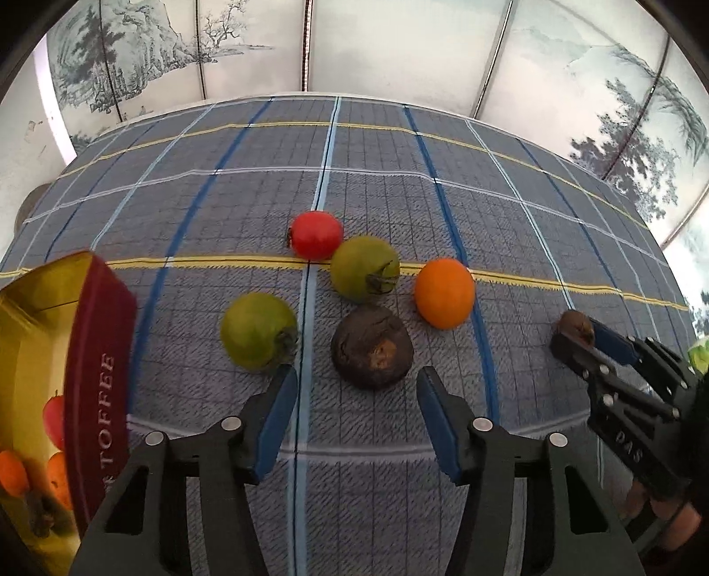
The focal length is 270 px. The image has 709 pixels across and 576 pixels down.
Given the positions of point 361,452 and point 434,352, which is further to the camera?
point 434,352

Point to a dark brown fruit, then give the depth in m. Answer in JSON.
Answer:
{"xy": [371, 347], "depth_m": 0.116}

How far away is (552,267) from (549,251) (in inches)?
0.77

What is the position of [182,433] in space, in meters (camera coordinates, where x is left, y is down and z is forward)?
(0.088, 0.068, 0.105)

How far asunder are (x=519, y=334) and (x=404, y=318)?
0.262 ft

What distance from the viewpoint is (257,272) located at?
0.518ft

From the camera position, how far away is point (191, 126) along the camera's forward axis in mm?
269

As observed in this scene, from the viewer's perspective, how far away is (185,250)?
0.530 feet

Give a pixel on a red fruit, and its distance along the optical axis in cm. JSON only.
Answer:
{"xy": [316, 235], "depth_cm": 14.8}

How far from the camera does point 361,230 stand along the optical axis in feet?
0.602

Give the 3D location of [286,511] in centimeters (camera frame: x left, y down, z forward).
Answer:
(3.2, 9.7, 9.4)

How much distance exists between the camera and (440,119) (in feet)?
1.083

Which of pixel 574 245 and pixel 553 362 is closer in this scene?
pixel 553 362

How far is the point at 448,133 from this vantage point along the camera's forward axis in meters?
0.302

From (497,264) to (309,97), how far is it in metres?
0.367

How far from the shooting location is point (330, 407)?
12.3 cm

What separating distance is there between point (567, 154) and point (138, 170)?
40.43 inches

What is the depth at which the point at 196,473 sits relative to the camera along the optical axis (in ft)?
0.196
